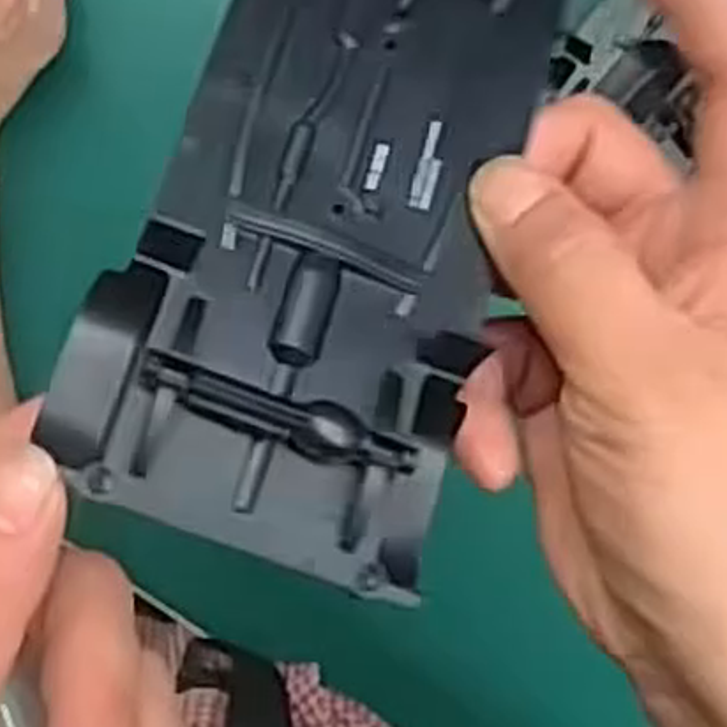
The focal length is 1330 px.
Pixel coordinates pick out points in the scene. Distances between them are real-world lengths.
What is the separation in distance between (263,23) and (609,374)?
99 mm

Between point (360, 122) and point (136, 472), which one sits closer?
point (136, 472)

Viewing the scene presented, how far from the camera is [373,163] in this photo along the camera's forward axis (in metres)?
0.268

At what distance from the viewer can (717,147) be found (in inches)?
10.68

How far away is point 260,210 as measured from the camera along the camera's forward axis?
0.256 m

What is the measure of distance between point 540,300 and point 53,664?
11.1cm

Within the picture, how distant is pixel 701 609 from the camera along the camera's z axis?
255 millimetres

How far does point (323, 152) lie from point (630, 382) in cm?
7.5

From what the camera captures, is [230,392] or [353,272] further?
[353,272]

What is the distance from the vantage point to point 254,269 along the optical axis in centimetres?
25.4

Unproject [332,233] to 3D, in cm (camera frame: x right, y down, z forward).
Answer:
(-0.6, -2.6, 26.0)

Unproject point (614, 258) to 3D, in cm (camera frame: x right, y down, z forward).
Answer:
(4.7, -2.0, 25.0)

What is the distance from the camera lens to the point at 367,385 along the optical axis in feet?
0.832

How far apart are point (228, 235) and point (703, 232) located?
9.3 centimetres

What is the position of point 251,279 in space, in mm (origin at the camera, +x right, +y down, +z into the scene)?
(-21, -16, 253)

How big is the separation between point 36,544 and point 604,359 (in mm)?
107

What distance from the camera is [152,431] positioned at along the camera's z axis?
0.771ft

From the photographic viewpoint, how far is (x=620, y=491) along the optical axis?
252 mm

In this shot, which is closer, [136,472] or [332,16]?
[136,472]

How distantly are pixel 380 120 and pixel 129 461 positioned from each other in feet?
0.288

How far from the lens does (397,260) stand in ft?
0.862
